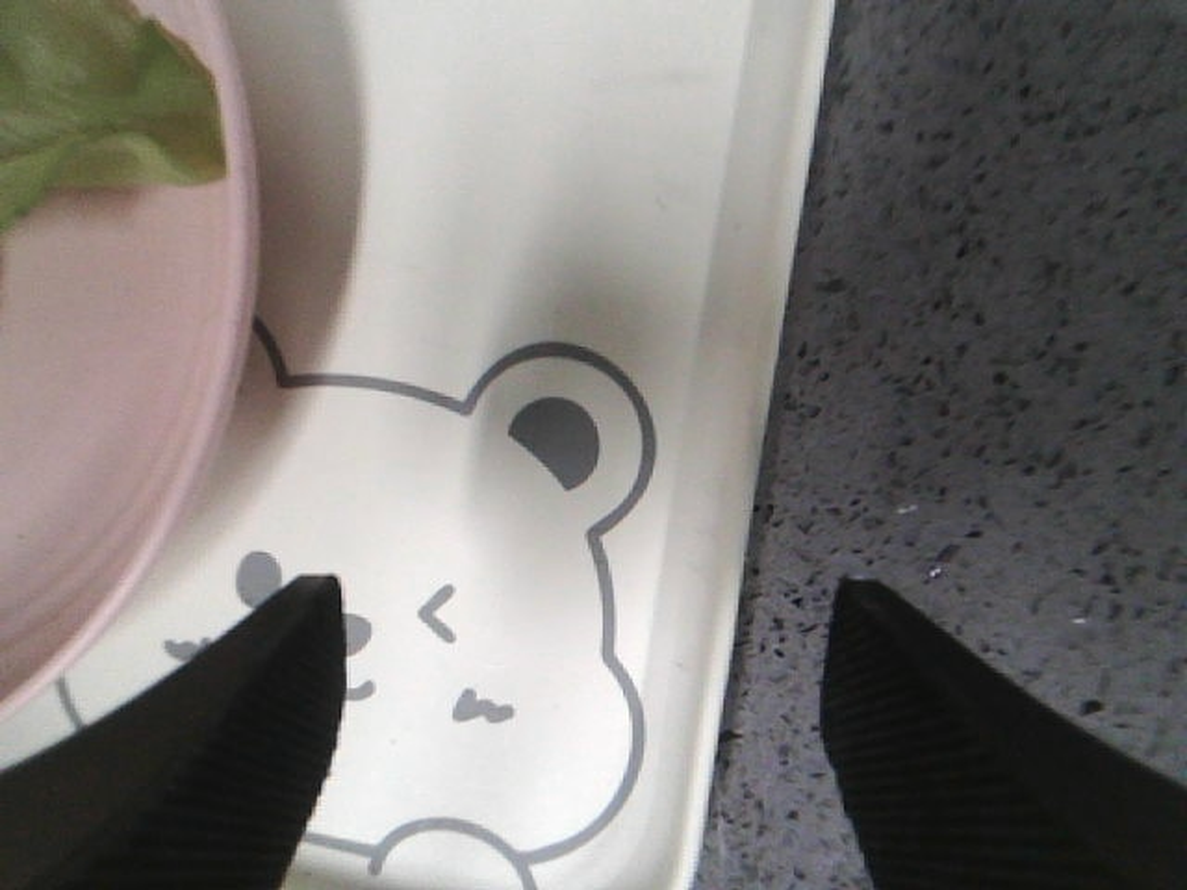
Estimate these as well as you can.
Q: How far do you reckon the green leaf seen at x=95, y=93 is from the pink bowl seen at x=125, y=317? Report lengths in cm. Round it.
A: about 4 cm
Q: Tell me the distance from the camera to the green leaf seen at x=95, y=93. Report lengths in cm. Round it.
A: about 16 cm
